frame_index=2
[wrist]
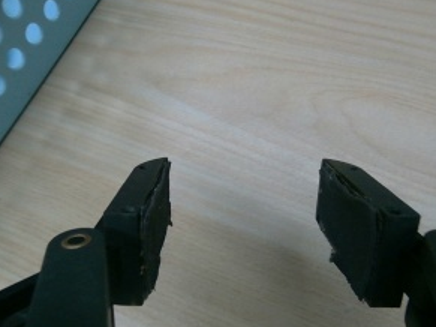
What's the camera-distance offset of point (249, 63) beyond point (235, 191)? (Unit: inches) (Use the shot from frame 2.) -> Approx. 0.9 inches.
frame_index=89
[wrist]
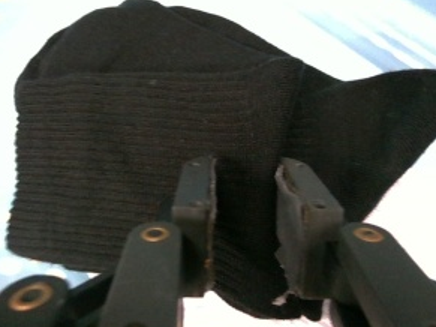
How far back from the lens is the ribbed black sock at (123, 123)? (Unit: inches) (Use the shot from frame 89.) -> Approx. 5.3 inches.
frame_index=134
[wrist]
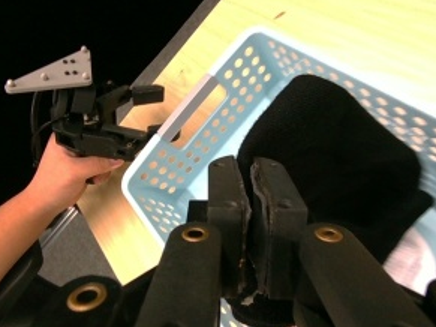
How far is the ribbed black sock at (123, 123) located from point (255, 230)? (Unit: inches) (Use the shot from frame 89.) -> Approx. 2.7 inches.
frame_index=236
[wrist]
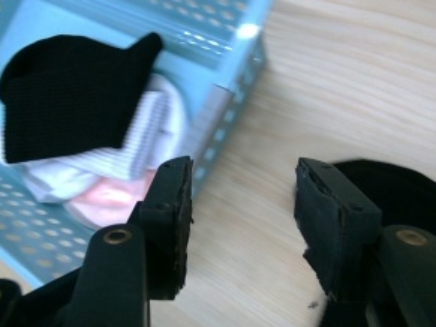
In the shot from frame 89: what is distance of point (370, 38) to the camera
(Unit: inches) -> Approx. 5.4 inches.
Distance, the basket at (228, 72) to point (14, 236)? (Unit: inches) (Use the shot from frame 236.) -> Approx. 6.8 inches.
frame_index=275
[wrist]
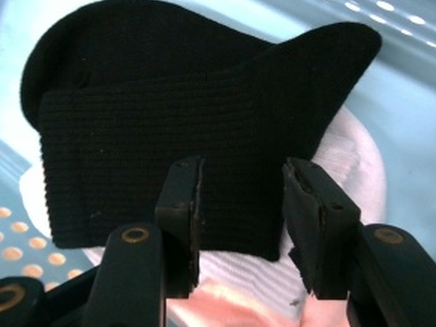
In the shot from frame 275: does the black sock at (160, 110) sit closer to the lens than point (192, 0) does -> Yes.
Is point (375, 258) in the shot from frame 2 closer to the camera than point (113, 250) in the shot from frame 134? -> Yes.
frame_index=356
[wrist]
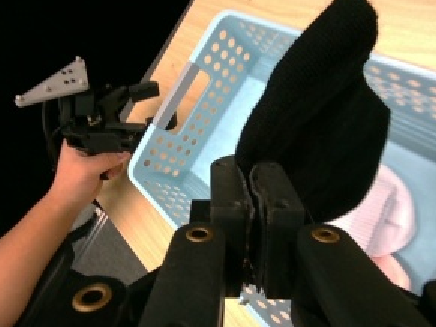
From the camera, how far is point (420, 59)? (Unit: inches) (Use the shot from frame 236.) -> Approx. 8.7 inches.
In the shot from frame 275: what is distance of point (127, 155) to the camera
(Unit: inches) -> Approx. 5.4 inches.
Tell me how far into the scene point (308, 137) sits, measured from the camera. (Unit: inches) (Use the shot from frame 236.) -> Approx. 9.2 inches.
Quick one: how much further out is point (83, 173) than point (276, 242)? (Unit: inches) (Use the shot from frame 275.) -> Approx. 1.4 inches.
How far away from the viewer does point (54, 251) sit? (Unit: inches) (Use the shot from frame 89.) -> Approx. 5.3 inches.
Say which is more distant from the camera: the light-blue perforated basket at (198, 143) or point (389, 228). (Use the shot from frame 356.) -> The light-blue perforated basket at (198, 143).
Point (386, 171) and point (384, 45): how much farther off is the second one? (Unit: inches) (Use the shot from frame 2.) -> Approx. 0.9 inches.
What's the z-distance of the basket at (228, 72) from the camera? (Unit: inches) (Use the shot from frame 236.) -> Approx. 6.6 inches.
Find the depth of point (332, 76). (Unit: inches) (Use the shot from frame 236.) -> Approx. 9.3 inches.
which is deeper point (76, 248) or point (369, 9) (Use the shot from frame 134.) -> Point (76, 248).
